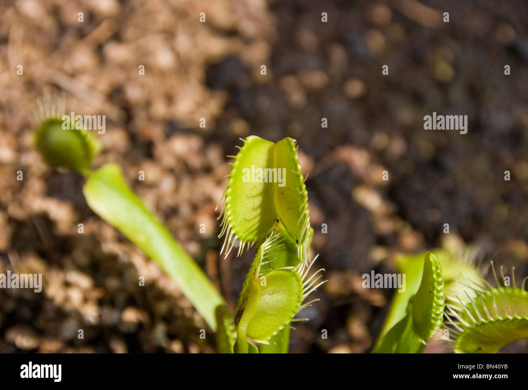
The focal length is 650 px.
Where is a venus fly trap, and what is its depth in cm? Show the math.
Pixel: (243, 224)
Endpoints: (38, 126), (313, 289)
Span in the image = sqrt((313 - 38)^2 + (289 - 126)^2) = 320 px
True span: about 6.2 cm
Depth = focal length * true span / span in the image = 650 * 6.2 / 320 = 12.6 cm
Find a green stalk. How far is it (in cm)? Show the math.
Pixel: (149, 237)
Endpoints: (91, 173), (216, 328)
Span in the image = sqrt((216 - 91)^2 + (328 - 173)^2) = 199 px
True span: about 4.5 cm
Depth = focal length * true span / span in the image = 650 * 4.5 / 199 = 14.7 cm
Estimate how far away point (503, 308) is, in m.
0.13
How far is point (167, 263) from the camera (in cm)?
14.6
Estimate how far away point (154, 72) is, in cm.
19.1
